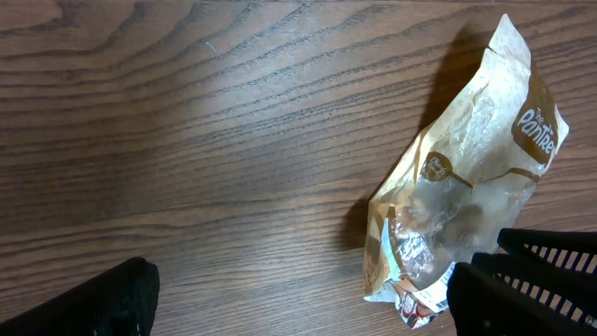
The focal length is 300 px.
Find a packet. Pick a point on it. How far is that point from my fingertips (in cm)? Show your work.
Where the fingertips would meet: at (296, 275), depth ~ 9.5 cm
Packet: at (452, 195), depth ~ 22.8 cm
Ahead = object depth - fingertip depth = 22.8 - 9.5 = 13.3 cm
Right of the fingertips ~ 11.7 cm
Down from the fingertips ~ -1.3 cm
Distance = sqrt(ahead**2 + right**2 + down**2) = sqrt(13.3**2 + 11.7**2 + (-1.3)**2) = 17.8 cm
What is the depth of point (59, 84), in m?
0.162
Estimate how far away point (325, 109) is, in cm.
20.6
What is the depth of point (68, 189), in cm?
17.5
